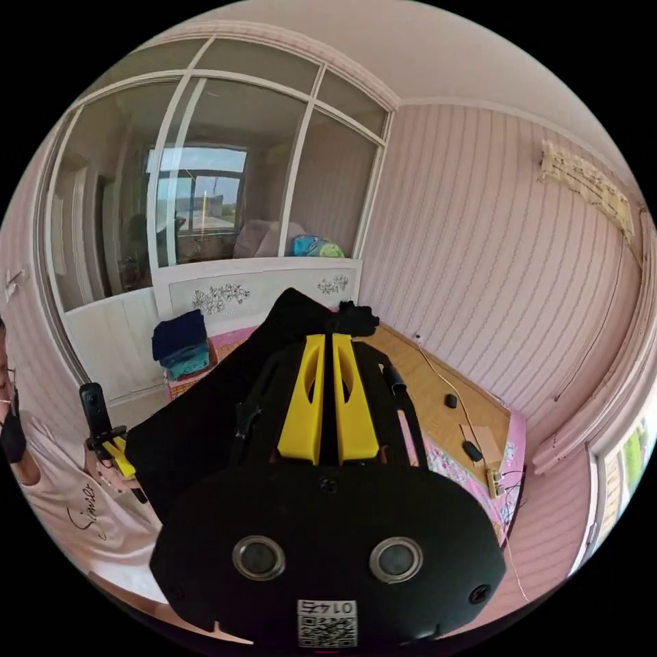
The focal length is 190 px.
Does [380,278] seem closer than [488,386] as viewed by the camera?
No

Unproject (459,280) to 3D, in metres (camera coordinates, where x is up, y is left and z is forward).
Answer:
(0.457, -1.099, 1.361)

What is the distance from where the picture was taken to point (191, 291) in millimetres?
1035

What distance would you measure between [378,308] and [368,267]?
470 mm

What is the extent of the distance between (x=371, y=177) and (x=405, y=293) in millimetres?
1201

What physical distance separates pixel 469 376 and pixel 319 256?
5.913 feet

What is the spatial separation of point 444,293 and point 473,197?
0.87 metres

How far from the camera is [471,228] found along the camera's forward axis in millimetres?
1131

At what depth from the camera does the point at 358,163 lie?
1457 millimetres

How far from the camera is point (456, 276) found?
1364mm

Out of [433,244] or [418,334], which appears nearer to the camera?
[433,244]

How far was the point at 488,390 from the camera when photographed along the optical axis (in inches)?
53.41

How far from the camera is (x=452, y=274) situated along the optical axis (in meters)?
1.39

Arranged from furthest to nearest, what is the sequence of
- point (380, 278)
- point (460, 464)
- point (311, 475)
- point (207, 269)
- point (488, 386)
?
point (380, 278) → point (488, 386) → point (207, 269) → point (460, 464) → point (311, 475)

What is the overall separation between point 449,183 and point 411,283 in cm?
99.1

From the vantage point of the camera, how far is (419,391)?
1228 millimetres

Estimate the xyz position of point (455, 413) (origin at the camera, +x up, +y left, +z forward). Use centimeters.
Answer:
(-53.8, -86.3, 107.8)

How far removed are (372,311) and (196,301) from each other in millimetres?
1719

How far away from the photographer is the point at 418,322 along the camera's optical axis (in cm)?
176.3

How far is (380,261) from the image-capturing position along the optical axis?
1.85 m

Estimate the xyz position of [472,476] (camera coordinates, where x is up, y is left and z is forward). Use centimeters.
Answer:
(-76.0, -76.9, 67.8)

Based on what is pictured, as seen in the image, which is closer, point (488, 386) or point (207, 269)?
point (207, 269)

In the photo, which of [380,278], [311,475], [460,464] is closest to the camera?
[311,475]
